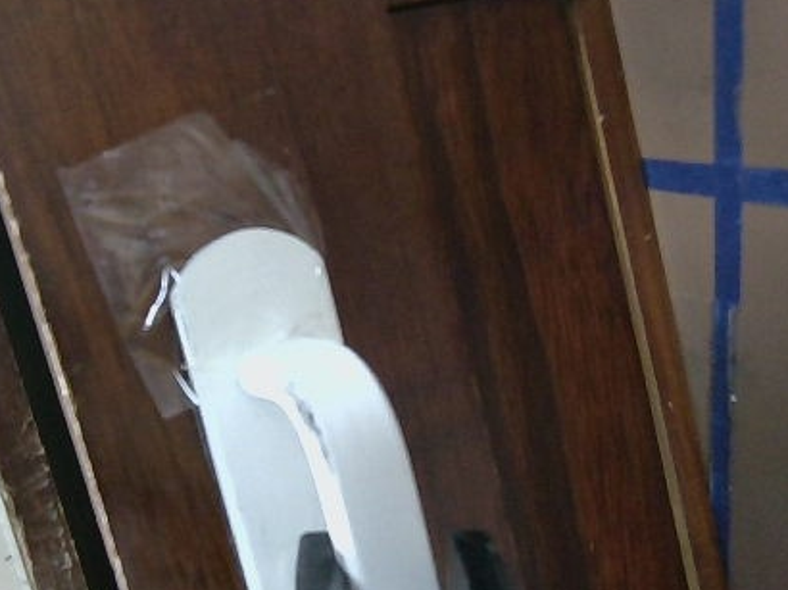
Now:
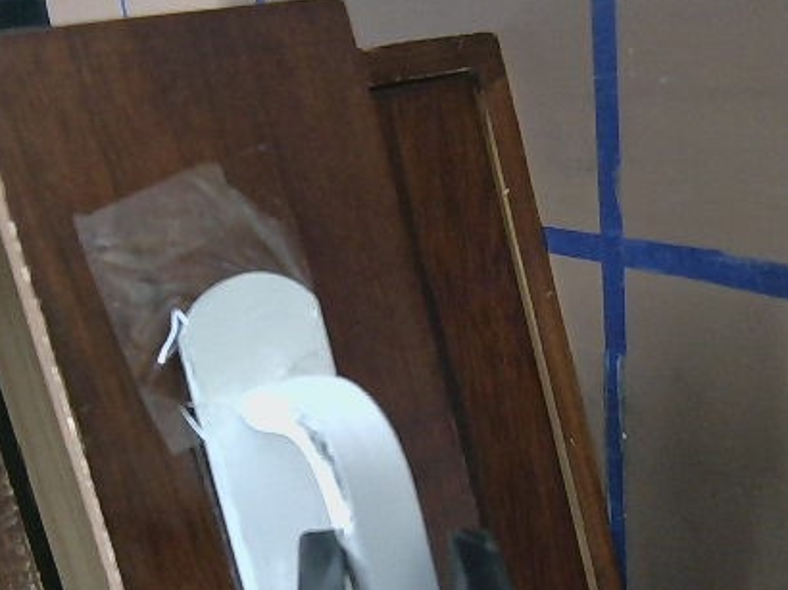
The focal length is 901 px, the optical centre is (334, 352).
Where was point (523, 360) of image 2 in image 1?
[617, 311]
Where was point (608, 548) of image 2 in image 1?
[709, 524]
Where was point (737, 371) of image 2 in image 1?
out of view
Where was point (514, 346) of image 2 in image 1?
[606, 296]
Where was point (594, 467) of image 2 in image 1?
[696, 433]
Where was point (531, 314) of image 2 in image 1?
[627, 259]
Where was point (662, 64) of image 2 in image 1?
out of view
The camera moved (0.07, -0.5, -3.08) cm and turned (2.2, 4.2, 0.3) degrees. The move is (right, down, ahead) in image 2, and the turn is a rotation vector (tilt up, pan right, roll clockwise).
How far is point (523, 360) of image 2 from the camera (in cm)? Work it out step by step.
Same point in image 1: (617, 311)
Lens distortion: small
Corrected for the turn = (617, 311) rotated by (-2.2, -4.2, -0.3) degrees = (546, 345)
Parallax in x = 546 − 523 = 23 px
Pixels from centre = 546 − 334 = 212 px
Depth = (focal length × move right − pixels from centre × move ahead) ÷ parallax = (901 × 0.07 − 212 × (-3.08)) ÷ 23 = (63.07 − (-652.96)) ÷ 23 = 716.03 ÷ 23 = 31.1 cm
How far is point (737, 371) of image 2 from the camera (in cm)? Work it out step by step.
Same point in image 1: out of view, so can't triangulate
Estimated depth ≈ 26.4 cm
